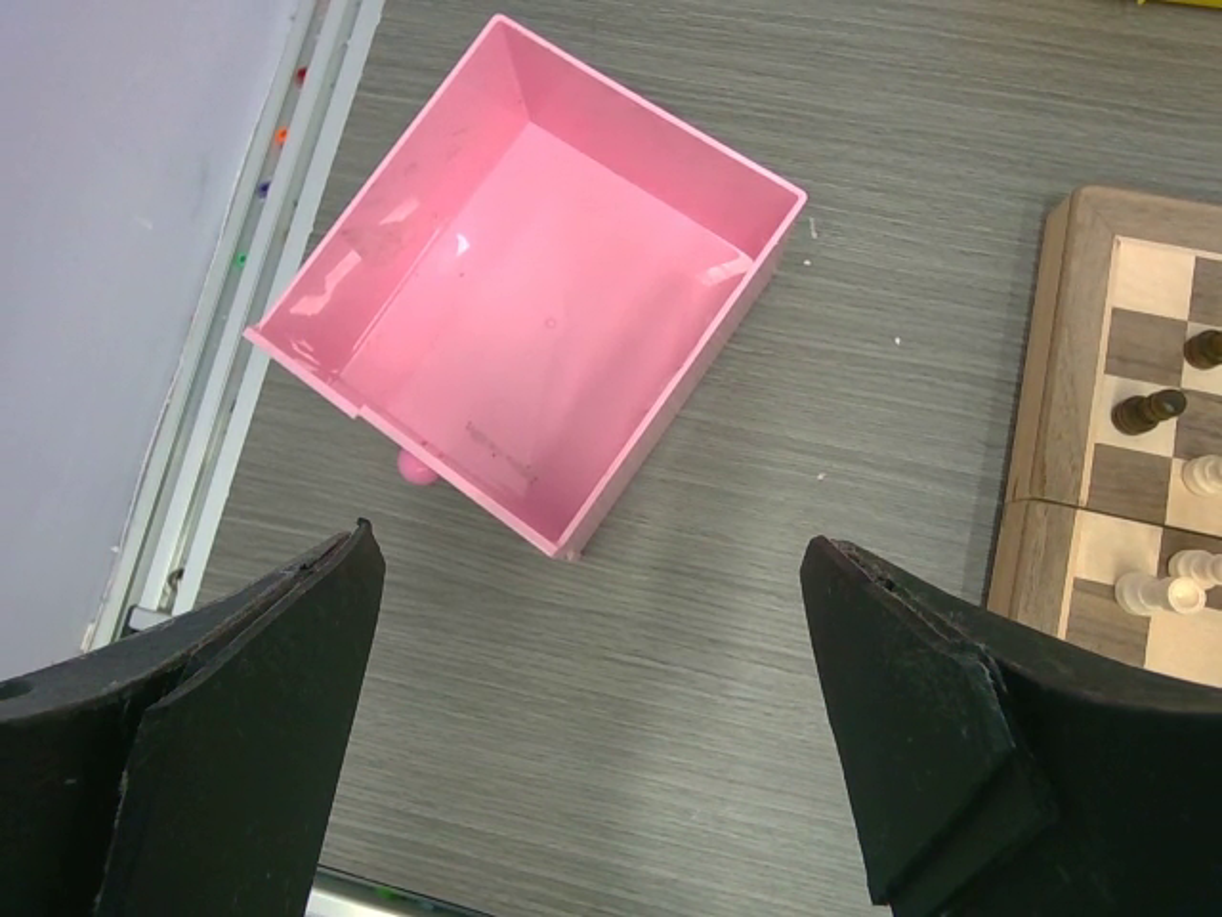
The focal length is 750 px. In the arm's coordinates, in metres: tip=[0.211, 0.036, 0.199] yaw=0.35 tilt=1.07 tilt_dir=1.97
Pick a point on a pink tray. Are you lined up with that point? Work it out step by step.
Pink tray: at (537, 276)
Going straight down, the gripper lands at: (634, 583)
Offset right in the picture ~ -0.046 m
Offset up in the picture ~ 0.143 m
Picture right, in the arm's axes = (cos(yaw), sin(yaw)) = (cos(0.35), sin(0.35)) = (0.939, 0.343)
Picture up, in the arm's axes = (-sin(yaw), cos(yaw)) = (-0.343, 0.939)
Move = offset right * picture right + offset up * picture up = -0.046 * (0.939, 0.343) + 0.143 * (-0.343, 0.939) = (-0.092, 0.118) m
New position = tip + move = (0.211, 0.036) + (-0.092, 0.118) = (0.119, 0.154) m
Distance to move = sqrt((-0.092)**2 + 0.118**2) = 0.150 m
Lined up (within 0.02 m)? 0.150 >= 0.02, so no
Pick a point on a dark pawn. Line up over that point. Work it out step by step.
Dark pawn: at (1138, 411)
Going straight down, the gripper lands at: (634, 583)
Offset right in the picture ~ 0.203 m
Offset up in the picture ~ 0.065 m
Picture right, in the arm's axes = (cos(yaw), sin(yaw)) = (cos(0.35), sin(0.35)) = (0.939, 0.343)
Picture up, in the arm's axes = (-sin(yaw), cos(yaw)) = (-0.343, 0.939)
Move = offset right * picture right + offset up * picture up = 0.203 * (0.939, 0.343) + 0.065 * (-0.343, 0.939) = (0.168, 0.131) m
New position = tip + move = (0.211, 0.036) + (0.168, 0.131) = (0.379, 0.167) m
Distance to move = sqrt(0.168**2 + 0.131**2) = 0.213 m
Already lined up (within 0.02 m)? 0.213 >= 0.02, so no
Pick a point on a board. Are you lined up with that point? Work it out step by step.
Board: at (1100, 507)
Going straight down, the gripper lands at: (634, 583)
Offset right in the picture ~ 0.189 m
Offset up in the picture ~ 0.029 m
Picture right, in the arm's axes = (cos(yaw), sin(yaw)) = (cos(0.35), sin(0.35)) = (0.939, 0.343)
Picture up, in the arm's axes = (-sin(yaw), cos(yaw)) = (-0.343, 0.939)
Move = offset right * picture right + offset up * picture up = 0.189 * (0.939, 0.343) + 0.029 * (-0.343, 0.939) = (0.168, 0.092) m
New position = tip + move = (0.211, 0.036) + (0.168, 0.092) = (0.379, 0.128) m
Distance to move = sqrt(0.168**2 + 0.092**2) = 0.192 m
Lined up (within 0.02 m)? 0.192 >= 0.02, so no
